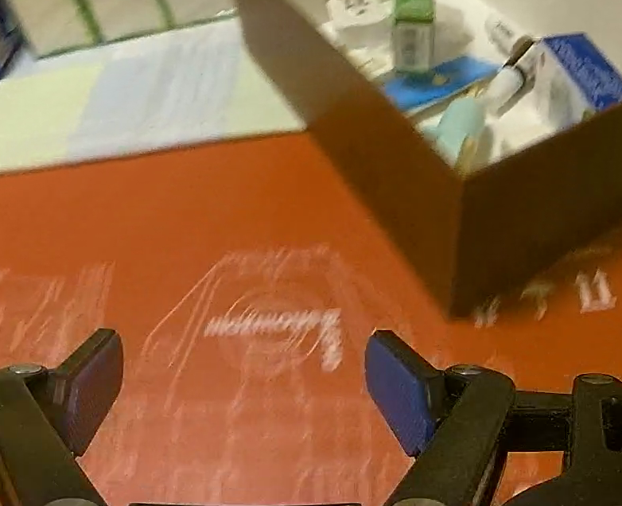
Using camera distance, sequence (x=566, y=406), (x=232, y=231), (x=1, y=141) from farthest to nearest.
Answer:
1. (x=1, y=141)
2. (x=232, y=231)
3. (x=566, y=406)

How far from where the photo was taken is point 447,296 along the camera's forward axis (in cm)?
32.0

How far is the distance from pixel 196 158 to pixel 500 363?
27.6cm

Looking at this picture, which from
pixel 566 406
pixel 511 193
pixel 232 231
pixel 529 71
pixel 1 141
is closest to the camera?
pixel 566 406

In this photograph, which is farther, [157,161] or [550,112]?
[157,161]

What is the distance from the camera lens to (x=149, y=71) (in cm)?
54.1

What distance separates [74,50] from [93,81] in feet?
0.259

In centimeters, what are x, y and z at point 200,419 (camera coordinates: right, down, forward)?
(-5.9, 9.3, 31.7)

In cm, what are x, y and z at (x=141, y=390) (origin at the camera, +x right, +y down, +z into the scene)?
(-9.7, 8.1, 33.2)

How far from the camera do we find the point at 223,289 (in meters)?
0.375

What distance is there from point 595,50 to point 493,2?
0.601ft

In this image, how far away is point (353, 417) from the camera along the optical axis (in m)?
0.309

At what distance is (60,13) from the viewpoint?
549 millimetres

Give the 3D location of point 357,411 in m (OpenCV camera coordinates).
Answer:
(0.026, 0.085, 0.311)

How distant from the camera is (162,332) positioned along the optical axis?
358mm

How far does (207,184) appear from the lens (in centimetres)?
43.7

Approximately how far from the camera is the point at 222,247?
0.396 meters

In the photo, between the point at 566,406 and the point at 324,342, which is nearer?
the point at 566,406

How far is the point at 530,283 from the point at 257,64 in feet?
1.026

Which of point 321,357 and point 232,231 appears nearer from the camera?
point 321,357

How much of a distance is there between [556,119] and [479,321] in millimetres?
171

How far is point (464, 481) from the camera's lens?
6.9 cm

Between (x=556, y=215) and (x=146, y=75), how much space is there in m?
0.399
